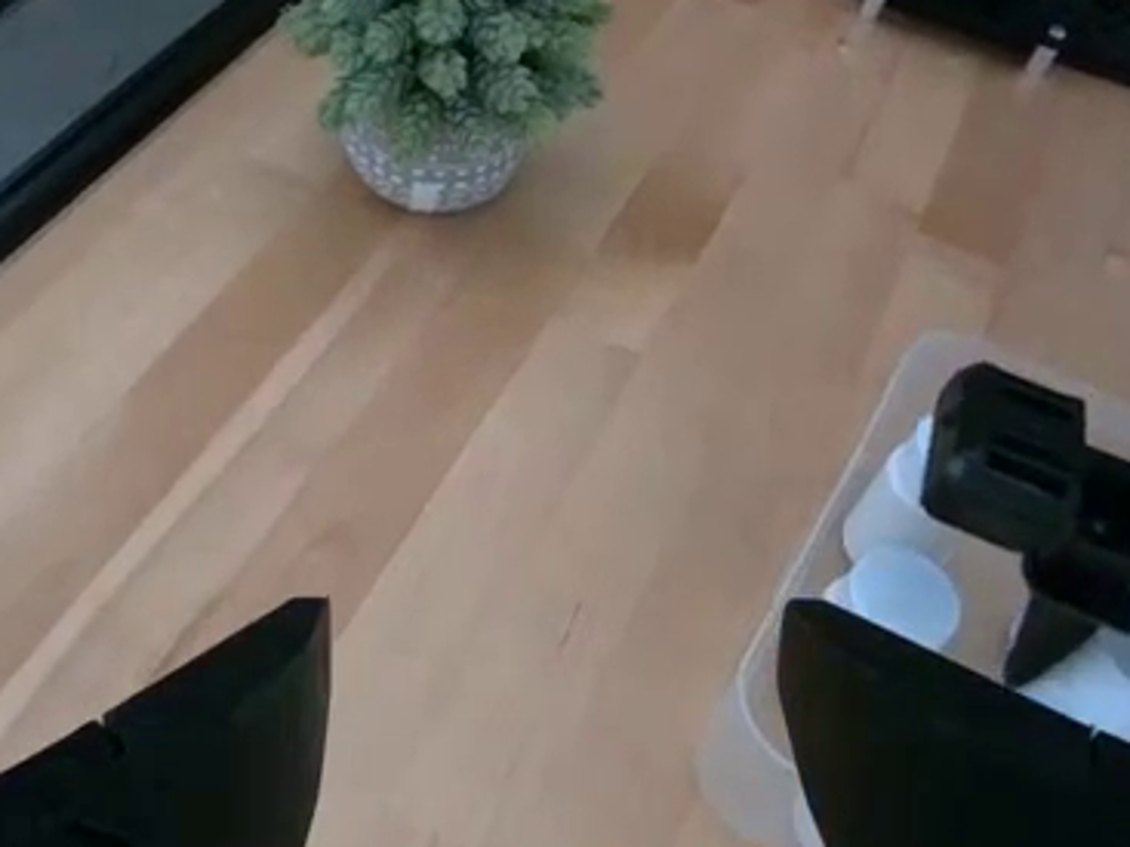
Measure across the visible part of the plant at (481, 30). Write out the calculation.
Physical span ~ 13.9 cm
Edges: (290, 30), (592, 30)
Apparent span = 592 - 290 = 302 px
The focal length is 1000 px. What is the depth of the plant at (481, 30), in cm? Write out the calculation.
Distance from the camera = focal length * physical span / apparent span = 1000 * 13.9 / 302 = 46.0 cm
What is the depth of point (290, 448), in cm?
43.8
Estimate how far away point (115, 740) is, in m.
0.072
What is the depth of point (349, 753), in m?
0.364
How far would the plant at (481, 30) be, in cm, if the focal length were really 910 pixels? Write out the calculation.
Distance from the camera = focal length * physical span / apparent span = 910 * 13.9 / 302 = 41.9 cm
